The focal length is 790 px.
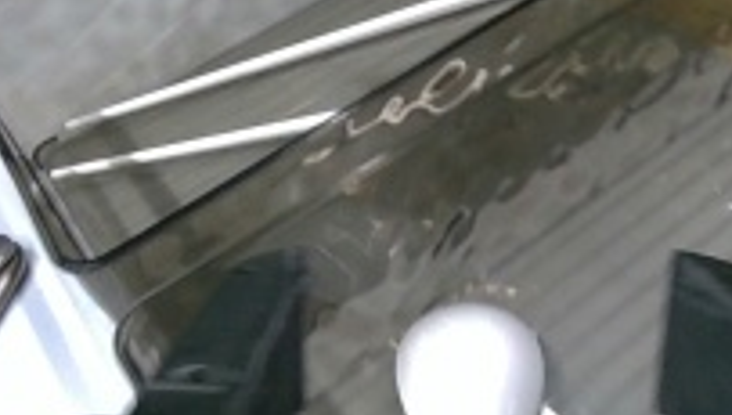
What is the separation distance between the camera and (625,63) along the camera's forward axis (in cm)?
25.2

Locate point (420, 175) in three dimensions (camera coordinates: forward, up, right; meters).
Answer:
(0.233, 0.009, 0.016)

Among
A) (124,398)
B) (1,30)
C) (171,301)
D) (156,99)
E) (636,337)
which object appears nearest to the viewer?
(171,301)

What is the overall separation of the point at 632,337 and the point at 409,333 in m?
0.068

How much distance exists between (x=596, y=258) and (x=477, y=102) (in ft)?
0.224

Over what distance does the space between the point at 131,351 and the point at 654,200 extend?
180mm

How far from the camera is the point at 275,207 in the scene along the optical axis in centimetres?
20.9

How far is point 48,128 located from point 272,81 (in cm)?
9.5

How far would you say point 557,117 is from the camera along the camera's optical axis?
9.86 inches

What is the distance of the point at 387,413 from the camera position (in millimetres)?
230

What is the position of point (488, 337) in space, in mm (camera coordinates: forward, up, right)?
(223, -38, 36)

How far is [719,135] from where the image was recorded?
27.9 centimetres

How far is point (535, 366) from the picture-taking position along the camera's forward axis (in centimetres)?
22.1

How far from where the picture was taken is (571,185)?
0.269 meters

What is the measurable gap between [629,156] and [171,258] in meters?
0.165

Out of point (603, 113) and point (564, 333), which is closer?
point (564, 333)

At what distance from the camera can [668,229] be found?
25.6cm

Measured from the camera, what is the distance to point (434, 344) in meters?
0.224

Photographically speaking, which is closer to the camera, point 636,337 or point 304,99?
point 636,337

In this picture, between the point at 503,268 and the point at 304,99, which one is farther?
the point at 304,99

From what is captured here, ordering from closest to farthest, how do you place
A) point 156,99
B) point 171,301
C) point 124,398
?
point 171,301, point 124,398, point 156,99

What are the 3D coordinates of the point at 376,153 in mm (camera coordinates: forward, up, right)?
(219, 15, 3)
